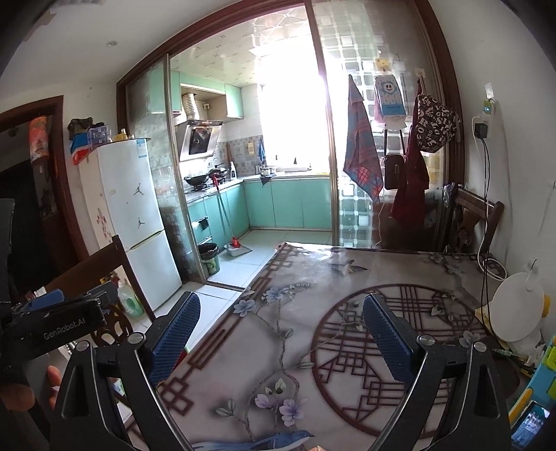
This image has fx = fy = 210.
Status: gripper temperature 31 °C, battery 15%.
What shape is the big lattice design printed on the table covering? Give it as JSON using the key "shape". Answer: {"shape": "round"}
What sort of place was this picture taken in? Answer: It looks like a dining area in a home, opening onto a small kitchen.
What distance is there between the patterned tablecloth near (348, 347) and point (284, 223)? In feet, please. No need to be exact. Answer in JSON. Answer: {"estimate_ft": 9}
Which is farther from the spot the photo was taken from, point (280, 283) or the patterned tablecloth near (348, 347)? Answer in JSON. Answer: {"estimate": "point (280, 283)"}
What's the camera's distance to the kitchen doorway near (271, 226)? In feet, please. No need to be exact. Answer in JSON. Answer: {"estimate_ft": 10}
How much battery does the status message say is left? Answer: 15%
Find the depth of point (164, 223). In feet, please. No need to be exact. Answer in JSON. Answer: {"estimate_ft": 6}
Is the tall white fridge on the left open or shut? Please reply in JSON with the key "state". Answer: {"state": "shut"}
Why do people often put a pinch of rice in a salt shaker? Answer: The rice soaks up moisture, which helps keep the salt from clumping.
